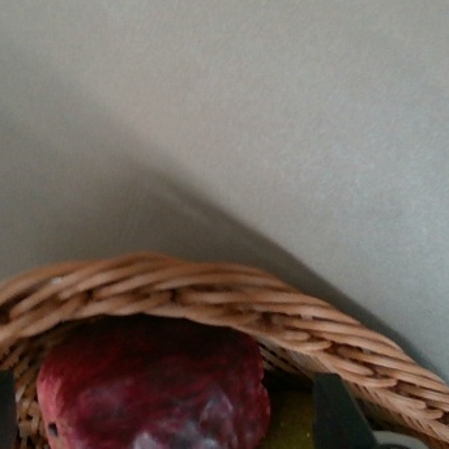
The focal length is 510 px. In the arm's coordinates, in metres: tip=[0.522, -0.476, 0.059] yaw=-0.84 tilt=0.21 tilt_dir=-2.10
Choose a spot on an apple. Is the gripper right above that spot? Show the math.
Apple: at (153, 427)
Spot straight below the gripper: (164, 401)
Gap right in the picture ≈ -0.003 m
Gap up in the picture ≈ -0.002 m
Picture right, in the arm's axes = (cos(yaw), sin(yaw)) = (cos(-0.84), sin(-0.84)) = (0.667, -0.745)
Picture up, in the arm's axes = (-sin(yaw), cos(yaw)) = (0.745, 0.667)
Move = gap right · picture right + gap up · picture up = -0.003 · (0.667, -0.745) + (-0.002) · (0.745, 0.667) = (-0.003, 0.001) m
Target = tip + move = (0.522, -0.476) + (-0.003, 0.001) = (0.519, -0.475) m
Length of the move = √((-0.003)² + 0.001²) = 0.003 m
Lined up (within 0.02 m)? 0.003 < 0.02, so yes
